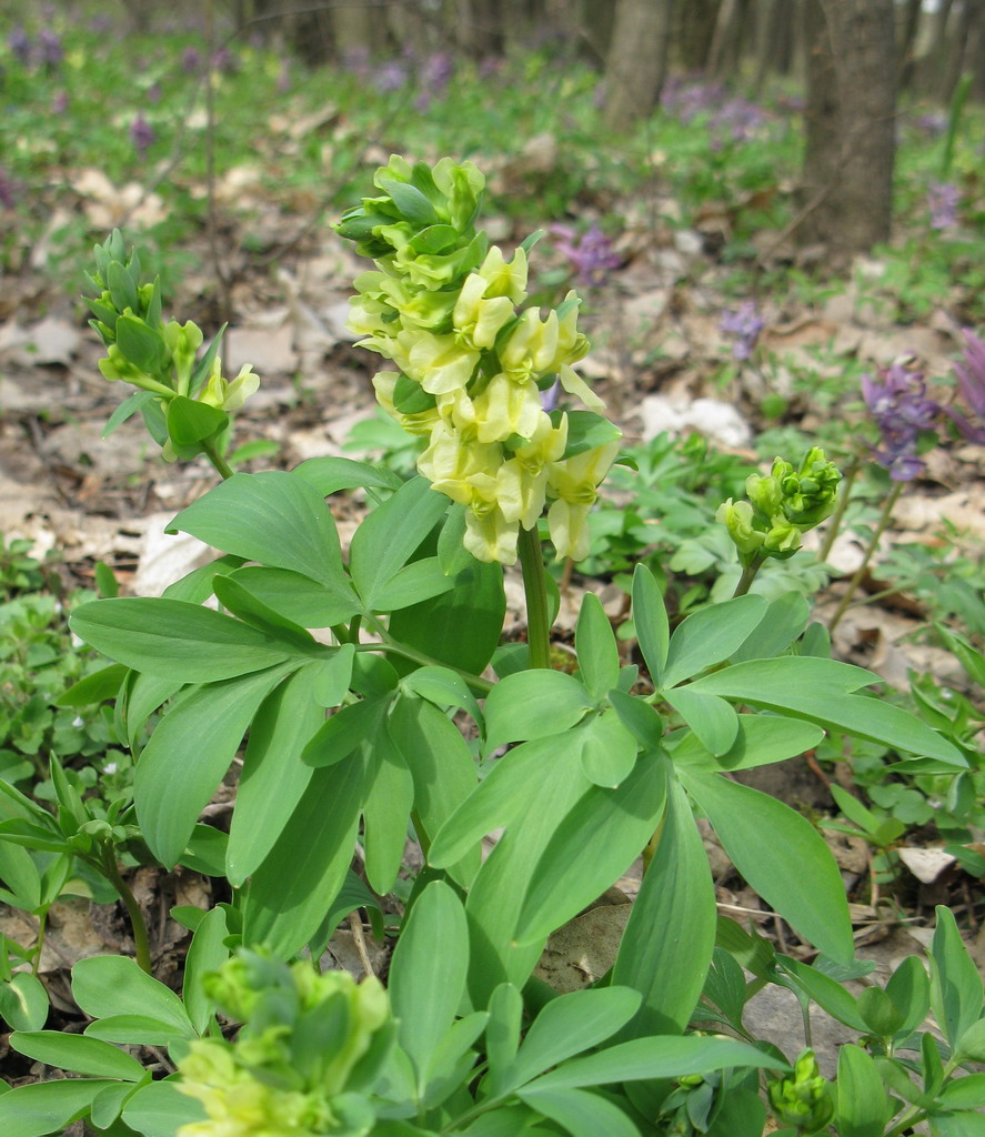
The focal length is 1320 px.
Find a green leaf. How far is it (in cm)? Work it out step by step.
Location: (827, 701)
Edges: (682, 625), (964, 760)
Apparent size = √((964 - 682)² + (760 - 625)²) = 313 px
True size ≈ 5.8 cm
Distance = focal length × true size / apparent size = 1320 × 5.8 / 313 = 24.5 cm
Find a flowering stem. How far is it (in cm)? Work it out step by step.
Location: (866, 556)
Edges: (831, 631), (902, 482)
Apparent size = √((902 - 831)² + (631 - 482)²) = 165 px
True size ≈ 4.8 cm
Distance = focal length × true size / apparent size = 1320 × 4.8 / 165 = 38.4 cm
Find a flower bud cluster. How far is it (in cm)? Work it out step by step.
Location: (475, 361)
Edges: (387, 167), (564, 555)
Apparent size = √((564 - 387)² + (555 - 167)²) = 426 px
True size ≈ 8.2 cm
Distance = focal length × true size / apparent size = 1320 × 8.2 / 426 = 25.4 cm
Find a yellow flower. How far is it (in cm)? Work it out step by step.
Location: (576, 497)
Edges: (559, 559), (594, 446)
Apparent size = √((594 - 559)² + (559 - 446)²) = 118 px
True size ≈ 2.3 cm
Distance = focal length × true size / apparent size = 1320 × 2.3 / 118 = 25.7 cm
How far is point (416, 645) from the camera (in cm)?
28.1
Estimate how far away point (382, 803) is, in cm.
24.8
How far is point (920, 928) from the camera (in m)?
0.327
